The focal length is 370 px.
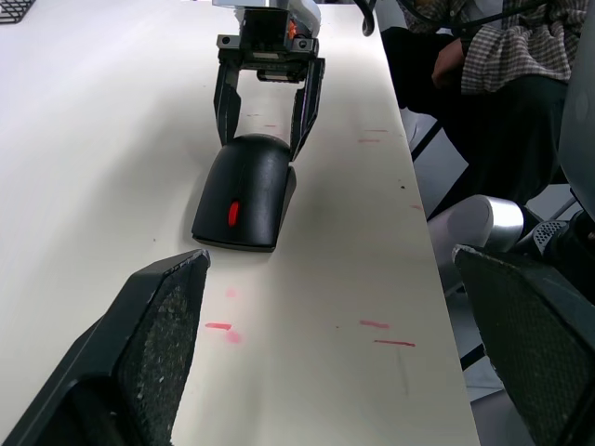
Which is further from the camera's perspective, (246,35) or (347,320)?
(246,35)

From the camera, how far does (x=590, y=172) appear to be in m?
0.24

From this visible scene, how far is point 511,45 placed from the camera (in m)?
0.82

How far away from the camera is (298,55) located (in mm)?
259

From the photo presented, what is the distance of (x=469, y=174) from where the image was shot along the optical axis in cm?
85.3

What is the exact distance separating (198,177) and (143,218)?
5.6 centimetres

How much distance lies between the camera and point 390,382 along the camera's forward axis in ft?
0.59

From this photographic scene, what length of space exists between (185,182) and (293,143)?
0.304 ft

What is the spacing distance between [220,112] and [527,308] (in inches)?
9.84

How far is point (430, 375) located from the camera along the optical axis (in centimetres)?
18.3

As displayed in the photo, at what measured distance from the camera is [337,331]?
201mm

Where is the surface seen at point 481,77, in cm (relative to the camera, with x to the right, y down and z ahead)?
(43.6, -34.2, 85.8)

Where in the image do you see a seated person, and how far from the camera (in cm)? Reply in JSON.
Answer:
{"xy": [483, 94], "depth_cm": 86.8}

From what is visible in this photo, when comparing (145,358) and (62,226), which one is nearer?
(145,358)

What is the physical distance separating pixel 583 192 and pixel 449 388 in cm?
17.9

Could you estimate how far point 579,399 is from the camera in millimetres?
59

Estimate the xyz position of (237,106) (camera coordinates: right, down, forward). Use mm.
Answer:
(-47, -91, 289)

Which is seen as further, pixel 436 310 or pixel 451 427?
pixel 436 310
